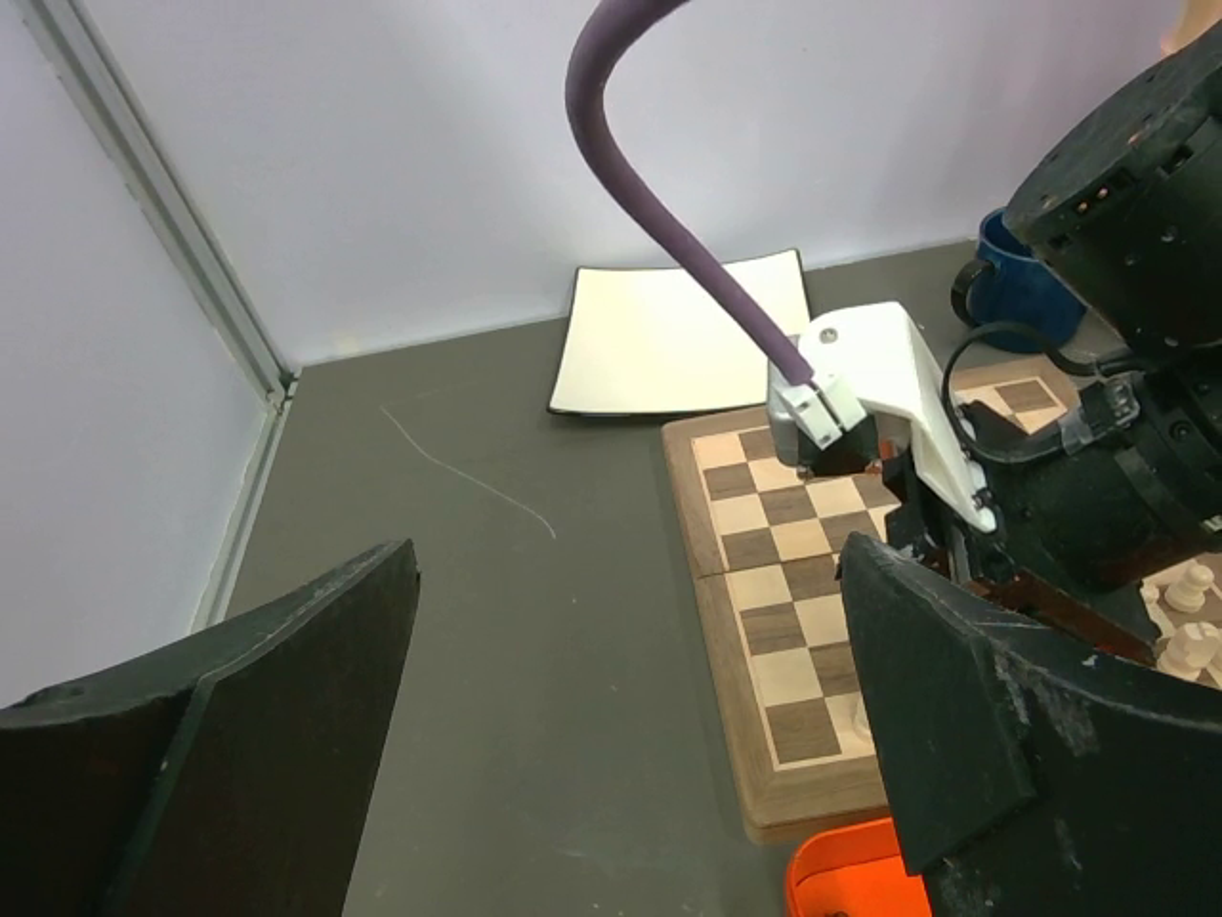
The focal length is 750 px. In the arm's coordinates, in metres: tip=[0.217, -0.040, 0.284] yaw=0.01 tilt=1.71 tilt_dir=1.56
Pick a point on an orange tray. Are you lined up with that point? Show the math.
Orange tray: pixel (846, 870)
Going straight down, the gripper lands: below the picture
Offset right in the picture ≈ 0.063 m
Offset up in the picture ≈ 0.030 m
Picture right, in the arm's axes = (cos(yaw), sin(yaw)) = (cos(0.01), sin(0.01)) = (1.000, 0.010)
Picture up, in the arm's axes = (-sin(yaw), cos(yaw)) = (-0.010, 1.000)
Move = offset right * picture right + offset up * picture up = 0.063 * (1.000, 0.010) + 0.030 * (-0.010, 1.000) = (0.063, 0.031) m
New position = tip + move = (0.217, -0.040) + (0.063, 0.031) = (0.280, -0.009) m
Distance to move = sqrt(0.063^2 + 0.031^2) = 0.070 m
Lined up (within 0.02 m)? 0.070 >= 0.02, so no
